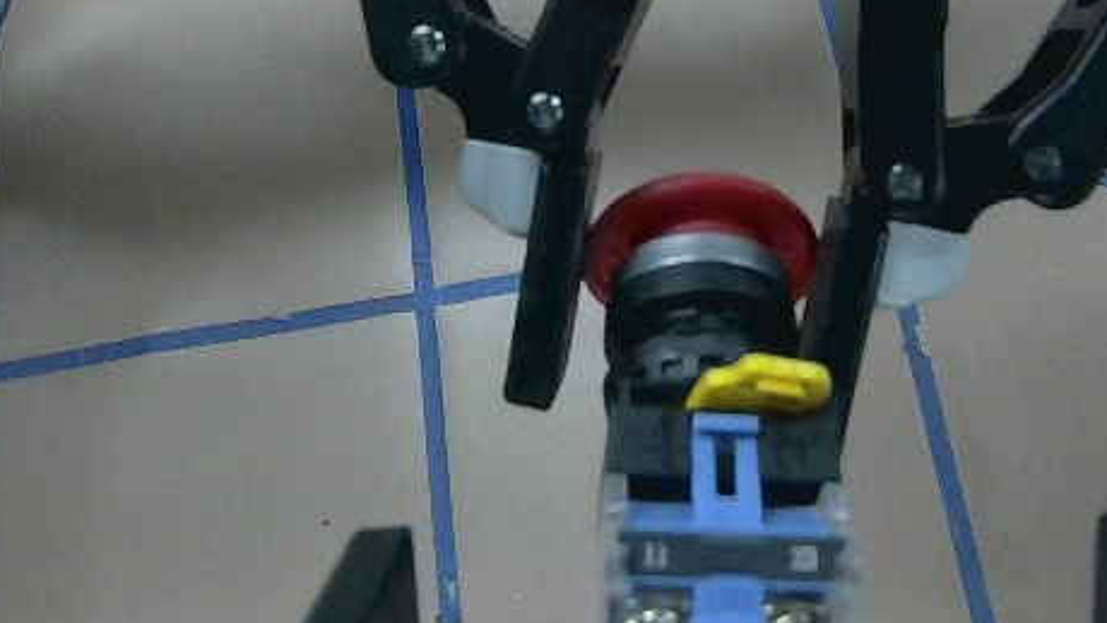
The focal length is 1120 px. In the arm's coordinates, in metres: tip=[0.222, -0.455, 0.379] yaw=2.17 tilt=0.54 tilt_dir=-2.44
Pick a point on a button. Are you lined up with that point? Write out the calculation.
Button: pixel (720, 499)
Spot straight below the gripper: (749, 558)
Error right in the picture ≈ -0.005 m
Error up in the picture ≈ 0.009 m
Picture right, in the arm's axes = (cos(yaw), sin(yaw)) = (cos(2.17), sin(2.17)) = (-0.564, 0.826)
Picture up, in the arm's axes = (-sin(yaw), cos(yaw)) = (-0.826, -0.564)
Move = error right · picture right + error up · picture up = -0.005 · (-0.564, 0.826) + 0.009 · (-0.826, -0.564) = (-0.005, -0.009) m
Goal = tip + move = (0.222, -0.455) + (-0.005, -0.009) = (0.217, -0.464) m
Distance to move = √((-0.005)² + (-0.009)²) = 0.010 m
Lined up (within 0.02 m)? 0.010 < 0.02, so yes
